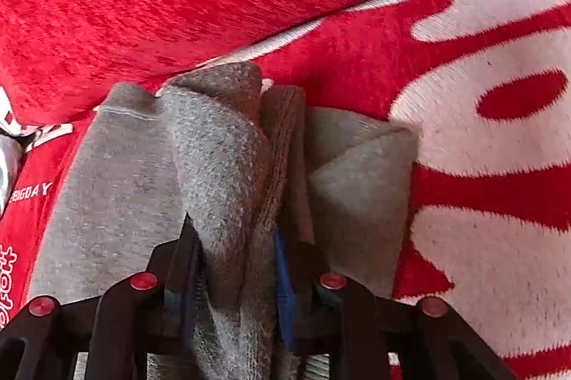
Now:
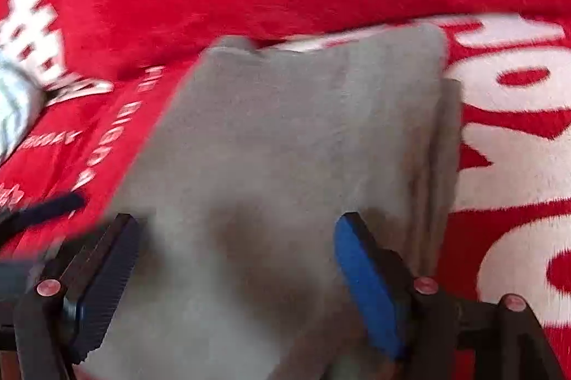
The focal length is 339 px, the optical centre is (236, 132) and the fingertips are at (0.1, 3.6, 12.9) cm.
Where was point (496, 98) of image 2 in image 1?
[480, 150]
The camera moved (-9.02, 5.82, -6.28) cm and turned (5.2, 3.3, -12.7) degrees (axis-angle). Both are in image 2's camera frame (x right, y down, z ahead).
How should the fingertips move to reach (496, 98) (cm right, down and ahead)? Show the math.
In image 1: (480, 150)
Lens distortion: too large to triangulate
Depth ≈ 17.5 cm
Right of the camera ≈ 17.3 cm
Down from the camera ≈ -2.2 cm
Offset = (right, down, depth) - fingertips = (17.3, -2.2, 17.5) - (0.1, 3.6, 12.9) = (17.2, -5.8, 4.6) cm
Is that point where the fingertips would close? no
